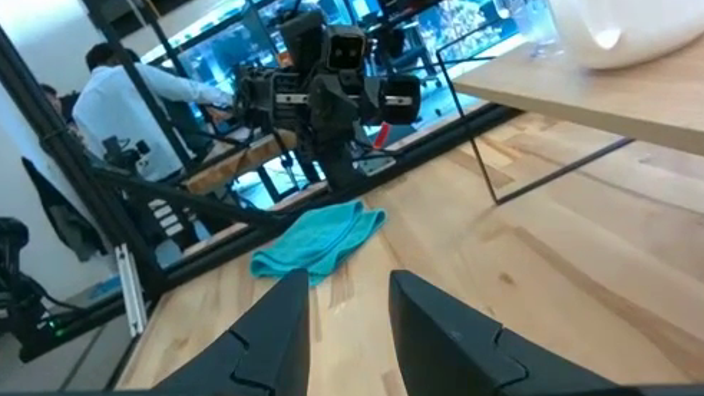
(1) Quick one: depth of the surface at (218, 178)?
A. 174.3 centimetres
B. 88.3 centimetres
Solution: A
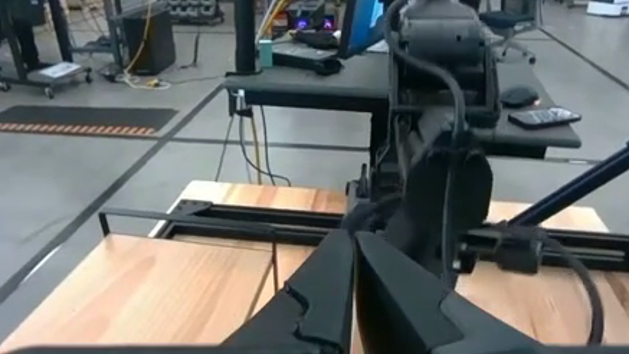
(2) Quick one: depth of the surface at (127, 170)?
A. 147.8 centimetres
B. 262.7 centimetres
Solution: B
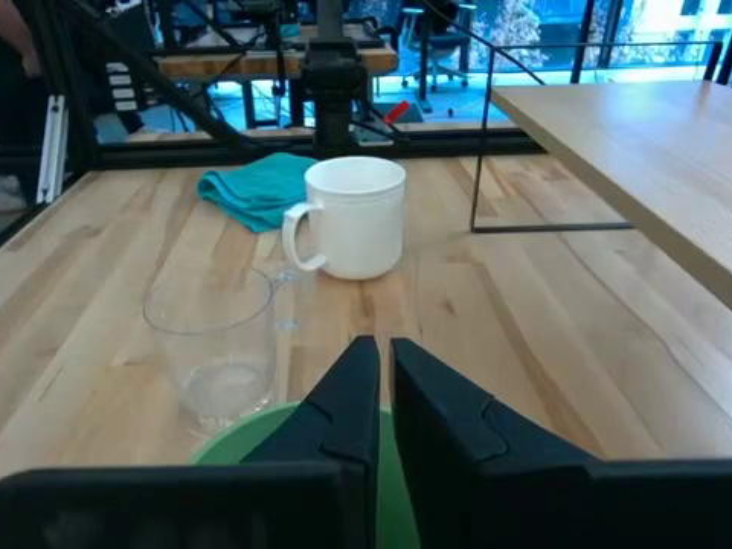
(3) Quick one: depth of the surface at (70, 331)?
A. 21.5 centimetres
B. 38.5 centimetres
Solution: B
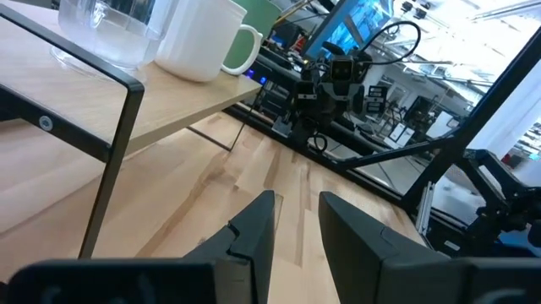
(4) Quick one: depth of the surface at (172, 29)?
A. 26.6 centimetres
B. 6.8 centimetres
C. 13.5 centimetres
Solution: A
